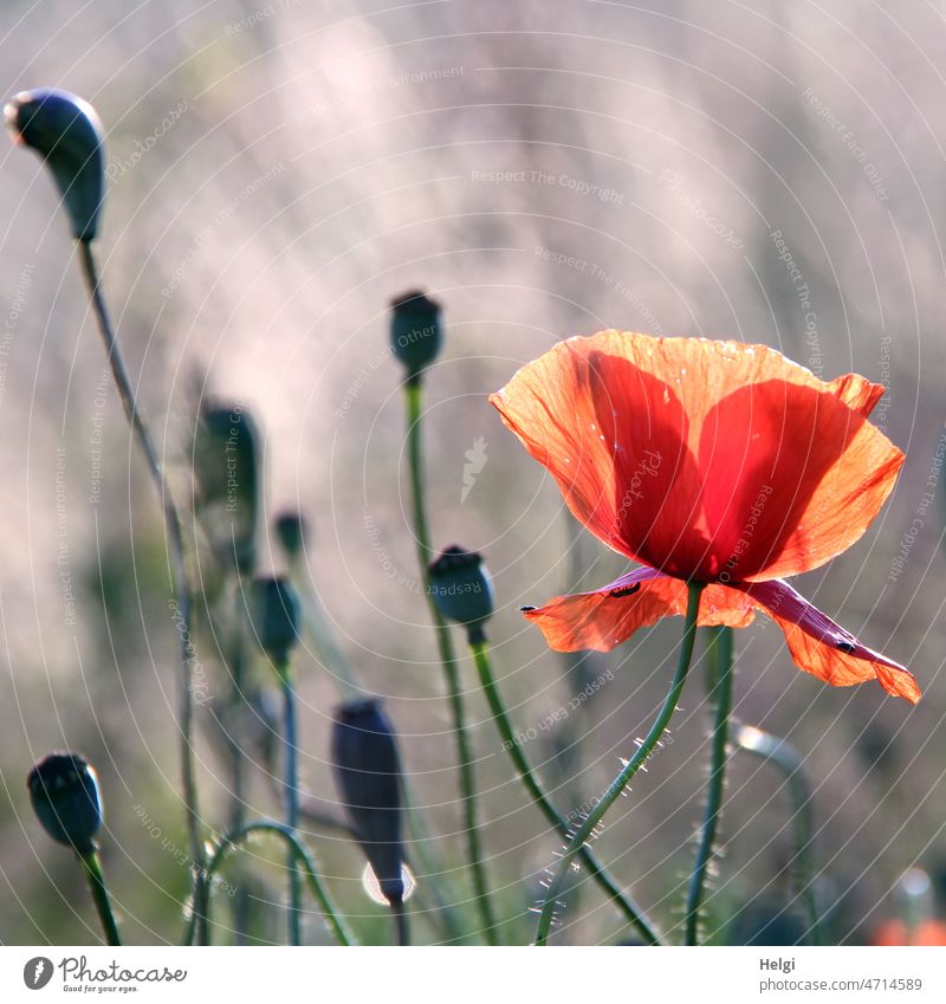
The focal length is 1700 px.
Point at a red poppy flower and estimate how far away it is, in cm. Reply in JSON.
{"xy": [706, 484], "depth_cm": 19.1}
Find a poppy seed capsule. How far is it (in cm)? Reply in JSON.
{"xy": [370, 788], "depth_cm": 20.7}
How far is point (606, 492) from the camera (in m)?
0.196
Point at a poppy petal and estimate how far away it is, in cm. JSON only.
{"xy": [613, 445], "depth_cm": 19.1}
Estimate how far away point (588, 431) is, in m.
0.193
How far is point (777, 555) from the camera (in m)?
0.195
